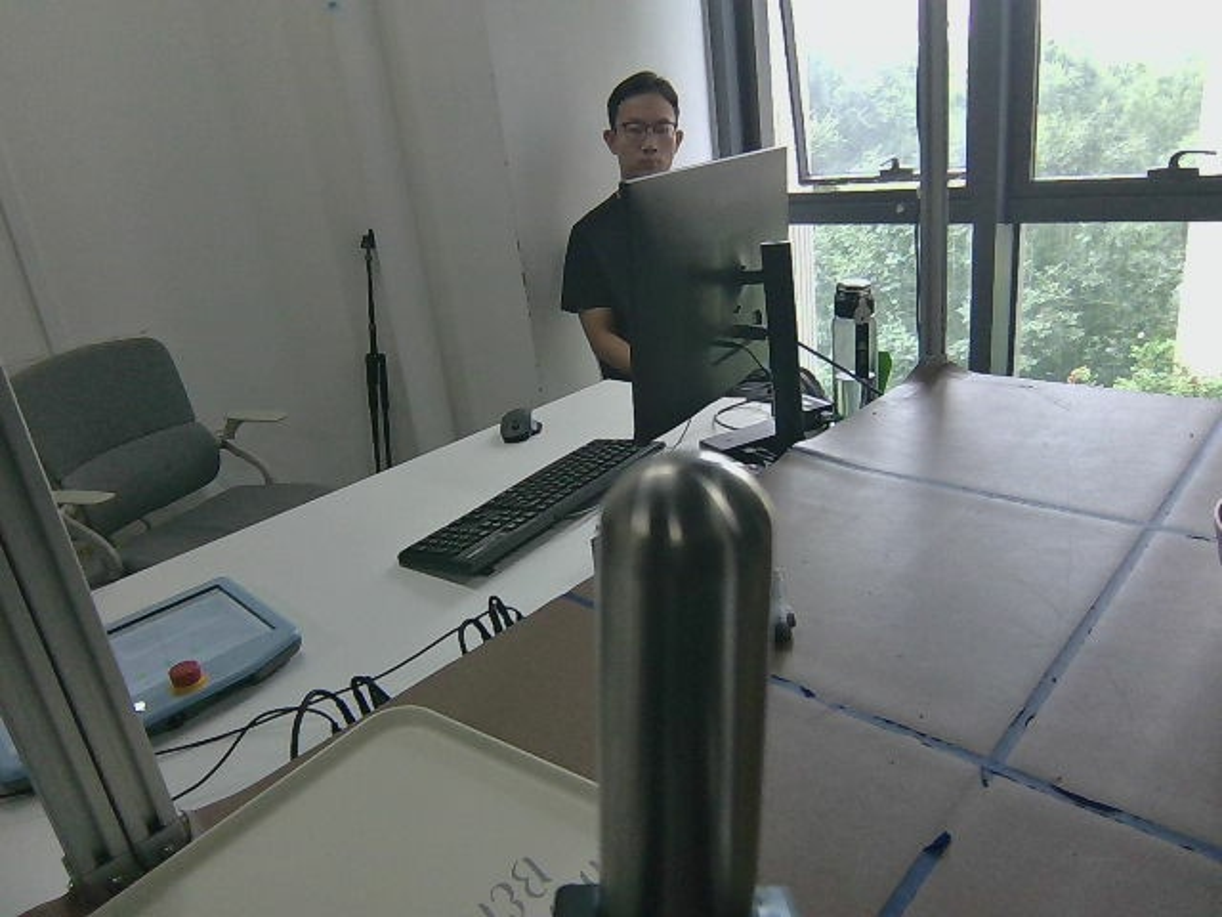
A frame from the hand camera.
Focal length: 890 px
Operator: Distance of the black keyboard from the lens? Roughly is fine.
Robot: 114 cm.
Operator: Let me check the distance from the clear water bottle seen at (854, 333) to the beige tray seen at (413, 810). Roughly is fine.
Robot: 103 cm.
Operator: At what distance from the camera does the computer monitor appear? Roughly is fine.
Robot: 119 cm.
